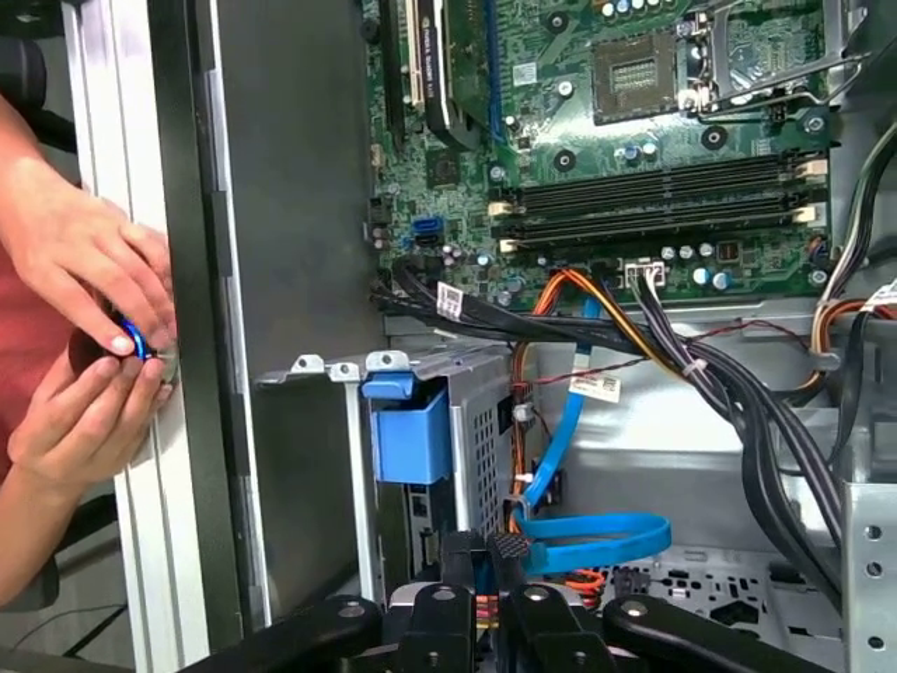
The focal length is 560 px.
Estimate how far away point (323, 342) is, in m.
0.285
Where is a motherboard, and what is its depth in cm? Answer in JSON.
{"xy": [603, 139], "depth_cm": 29.9}
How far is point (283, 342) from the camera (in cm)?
24.4
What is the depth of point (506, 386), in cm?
26.5
